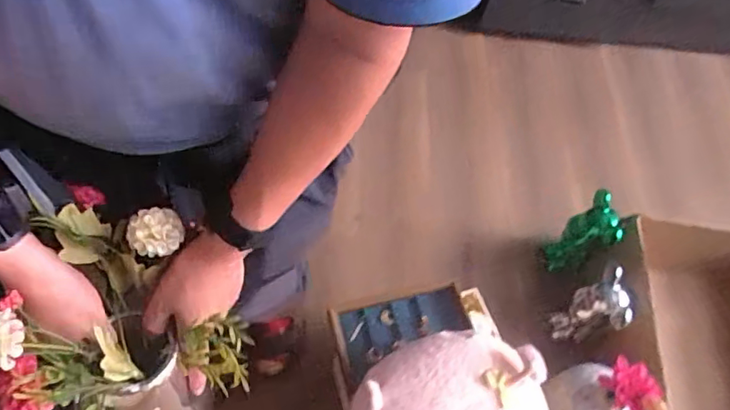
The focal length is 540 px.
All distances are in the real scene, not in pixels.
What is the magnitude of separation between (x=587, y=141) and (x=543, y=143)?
12.0cm

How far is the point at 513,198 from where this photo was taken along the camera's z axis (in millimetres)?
1521

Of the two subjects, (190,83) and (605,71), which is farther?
(605,71)

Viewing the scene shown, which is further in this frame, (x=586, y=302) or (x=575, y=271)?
(x=575, y=271)

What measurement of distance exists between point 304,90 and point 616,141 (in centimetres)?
135.3

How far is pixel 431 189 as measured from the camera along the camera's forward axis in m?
1.539

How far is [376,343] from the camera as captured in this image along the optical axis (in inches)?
38.31

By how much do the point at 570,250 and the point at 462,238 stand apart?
0.276m

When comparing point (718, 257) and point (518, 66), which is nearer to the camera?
point (718, 257)

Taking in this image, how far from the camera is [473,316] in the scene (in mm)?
1011

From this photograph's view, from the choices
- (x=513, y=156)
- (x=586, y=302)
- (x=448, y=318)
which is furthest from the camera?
(x=513, y=156)

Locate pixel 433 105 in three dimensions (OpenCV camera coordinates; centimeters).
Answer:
(20.8, -30.0, 163.6)

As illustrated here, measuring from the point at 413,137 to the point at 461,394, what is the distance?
3.197 ft

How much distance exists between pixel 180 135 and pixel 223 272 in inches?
5.02

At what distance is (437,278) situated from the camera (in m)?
1.405

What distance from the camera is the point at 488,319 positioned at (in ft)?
3.372

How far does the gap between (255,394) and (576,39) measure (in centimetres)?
133.2

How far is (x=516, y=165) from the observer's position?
1579 mm

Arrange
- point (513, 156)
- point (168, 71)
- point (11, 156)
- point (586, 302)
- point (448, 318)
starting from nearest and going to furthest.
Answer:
1. point (168, 71)
2. point (11, 156)
3. point (448, 318)
4. point (586, 302)
5. point (513, 156)

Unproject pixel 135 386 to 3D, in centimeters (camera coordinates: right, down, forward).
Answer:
(-20.5, 16.2, 48.5)

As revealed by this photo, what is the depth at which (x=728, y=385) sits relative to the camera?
1.251m

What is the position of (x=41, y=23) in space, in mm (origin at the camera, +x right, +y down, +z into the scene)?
(-180, -101, 302)

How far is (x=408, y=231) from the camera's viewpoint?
58.62 inches
